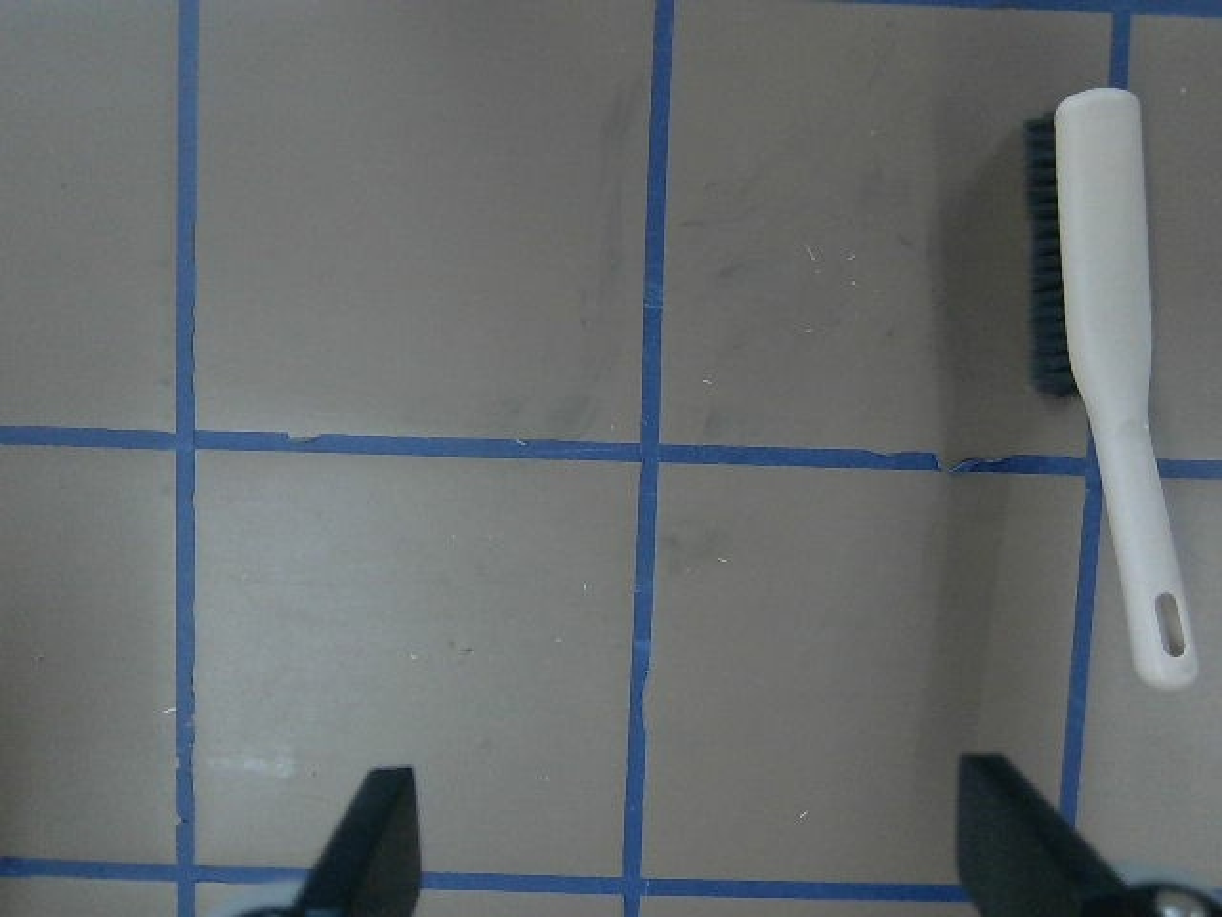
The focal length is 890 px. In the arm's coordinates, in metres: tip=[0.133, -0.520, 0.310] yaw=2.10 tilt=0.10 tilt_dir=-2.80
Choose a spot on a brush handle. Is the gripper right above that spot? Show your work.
Brush handle: at (1152, 583)
Where the gripper would land: (633, 564)
Offset right in the image: about 0.228 m
Offset up in the image: about -0.005 m
Image right, in the arm's axes = (cos(yaw), sin(yaw)) = (cos(2.10), sin(2.10)) = (-0.505, 0.863)
Image up, in the arm's axes = (-sin(yaw), cos(yaw)) = (-0.863, -0.505)
Move = offset right * image right + offset up * image up = 0.228 * (-0.505, 0.863) + (-0.005) * (-0.863, -0.505) = (-0.111, 0.199) m
Target = tip + move = (0.133, -0.520) + (-0.111, 0.199) = (0.022, -0.321) m
Length of the move = sqrt((-0.111)^2 + 0.199^2) = 0.228 m
Lined up (within 0.02 m)? 0.228 >= 0.02, so no
